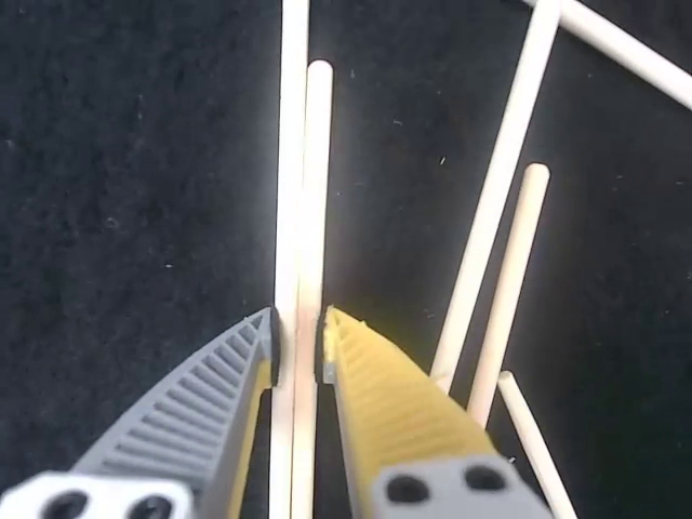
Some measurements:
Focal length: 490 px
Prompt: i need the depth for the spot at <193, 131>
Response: Its depth is about 11.2 cm.

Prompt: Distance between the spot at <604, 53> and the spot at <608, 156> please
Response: 2.4 cm

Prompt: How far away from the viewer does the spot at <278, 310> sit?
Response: It's 11.9 cm away.

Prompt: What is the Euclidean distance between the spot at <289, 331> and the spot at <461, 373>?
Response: Close to 4.6 cm.

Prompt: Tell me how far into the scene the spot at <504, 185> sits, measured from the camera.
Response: I'd say 11.8 cm.

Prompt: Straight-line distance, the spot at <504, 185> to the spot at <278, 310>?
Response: Approximately 6.2 cm.

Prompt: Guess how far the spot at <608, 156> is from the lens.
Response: Around 12.2 cm.

